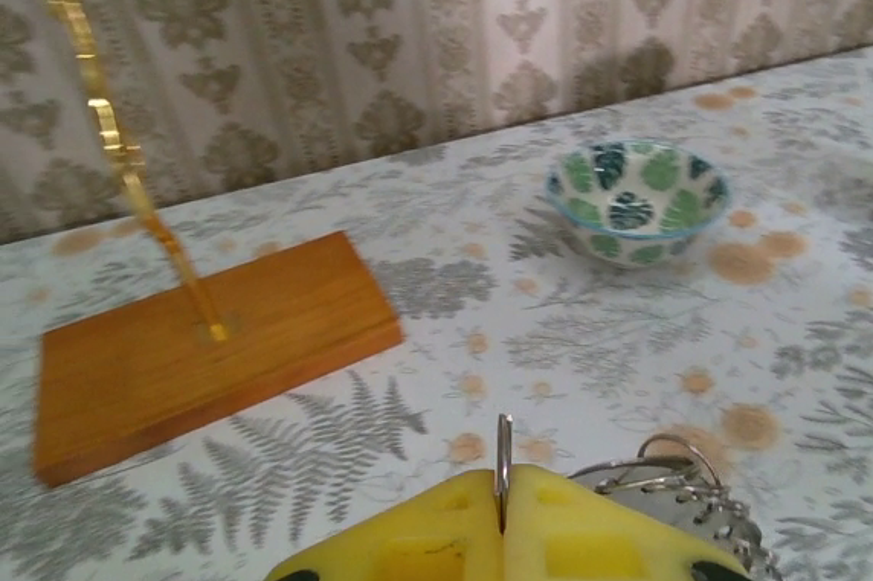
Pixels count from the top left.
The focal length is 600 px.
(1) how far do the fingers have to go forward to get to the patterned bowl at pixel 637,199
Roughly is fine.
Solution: 37 cm
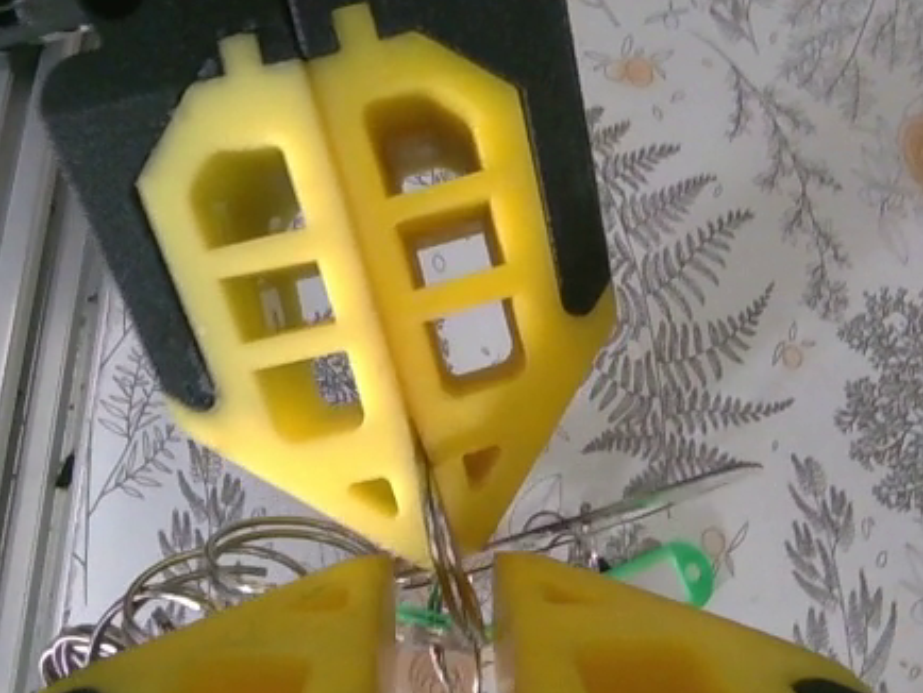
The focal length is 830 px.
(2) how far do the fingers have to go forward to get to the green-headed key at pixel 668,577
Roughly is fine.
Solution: 13 cm
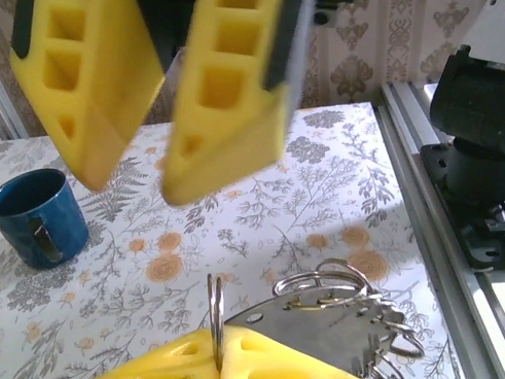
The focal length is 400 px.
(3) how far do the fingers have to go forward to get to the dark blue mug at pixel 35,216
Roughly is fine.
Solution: 29 cm
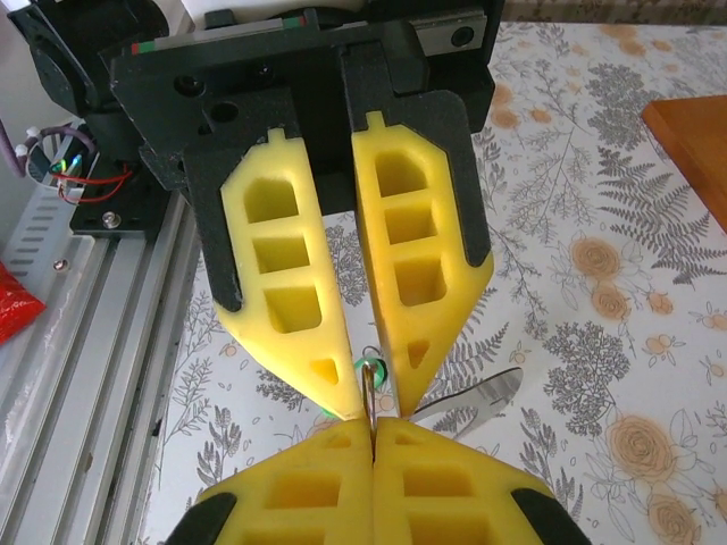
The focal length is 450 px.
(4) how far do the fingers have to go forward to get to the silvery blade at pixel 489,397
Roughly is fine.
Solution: 16 cm
